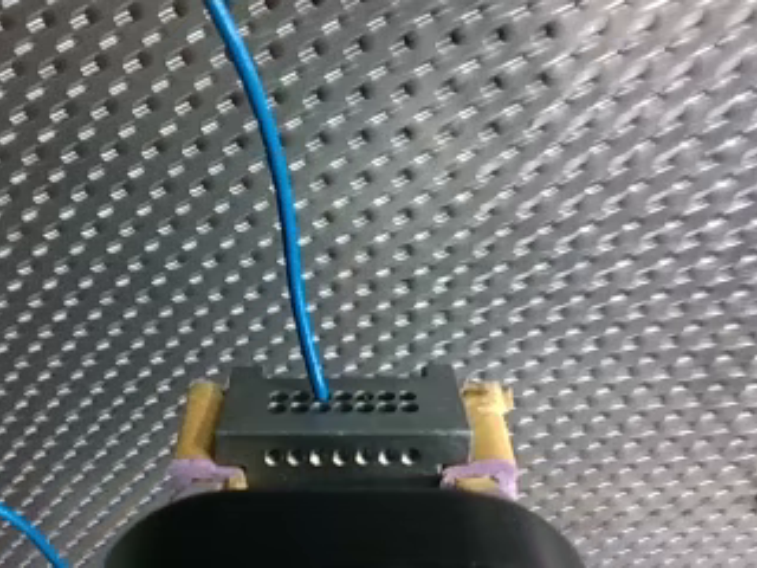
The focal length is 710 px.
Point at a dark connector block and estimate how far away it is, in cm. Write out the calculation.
Location: (341, 446)
Edges: (216, 428), (466, 425)
Size in pixels = √((466 - 216)² + (428 - 425)²) = 250 px
Real size ≈ 4.0 cm
Depth = focal length × real size / size in pixels = 710 × 4.0 / 250 = 11.4 cm
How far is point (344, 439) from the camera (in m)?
0.113
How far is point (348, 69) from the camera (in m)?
0.323
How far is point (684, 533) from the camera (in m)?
0.456
